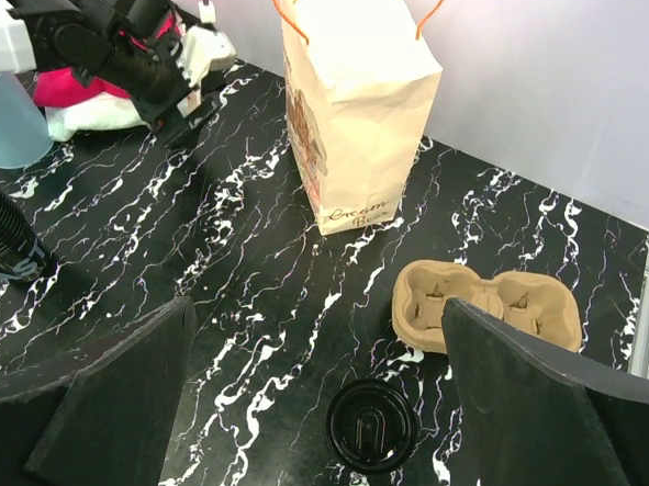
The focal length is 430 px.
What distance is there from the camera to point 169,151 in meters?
0.689

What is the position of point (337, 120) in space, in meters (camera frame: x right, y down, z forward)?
(0.013, -0.123, 0.432)

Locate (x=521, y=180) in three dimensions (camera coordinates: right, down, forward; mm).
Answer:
(321, -102, 702)

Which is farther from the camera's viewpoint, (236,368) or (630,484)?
(236,368)

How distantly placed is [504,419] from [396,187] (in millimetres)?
484

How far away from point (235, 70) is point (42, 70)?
16.38 inches

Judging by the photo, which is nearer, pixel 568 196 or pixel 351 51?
pixel 351 51

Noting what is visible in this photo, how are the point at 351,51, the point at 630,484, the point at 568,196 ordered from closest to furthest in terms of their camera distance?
the point at 630,484
the point at 351,51
the point at 568,196

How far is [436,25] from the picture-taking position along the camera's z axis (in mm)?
581

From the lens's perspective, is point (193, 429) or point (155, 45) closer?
point (193, 429)

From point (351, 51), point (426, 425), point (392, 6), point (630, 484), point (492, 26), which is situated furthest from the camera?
point (492, 26)

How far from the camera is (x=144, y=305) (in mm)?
560

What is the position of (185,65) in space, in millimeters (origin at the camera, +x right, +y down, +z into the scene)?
(-182, -232, 562)

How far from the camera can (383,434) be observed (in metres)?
0.420

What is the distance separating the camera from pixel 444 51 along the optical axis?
1.981 feet

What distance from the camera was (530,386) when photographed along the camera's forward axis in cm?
8.7

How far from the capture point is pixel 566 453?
0.075 metres

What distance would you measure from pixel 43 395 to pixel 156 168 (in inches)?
25.85

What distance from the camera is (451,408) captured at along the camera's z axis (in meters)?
0.517

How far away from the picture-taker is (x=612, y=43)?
0.498m

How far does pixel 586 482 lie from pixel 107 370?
91 millimetres

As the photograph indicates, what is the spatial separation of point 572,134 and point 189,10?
0.671 metres

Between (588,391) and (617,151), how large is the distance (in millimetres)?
656
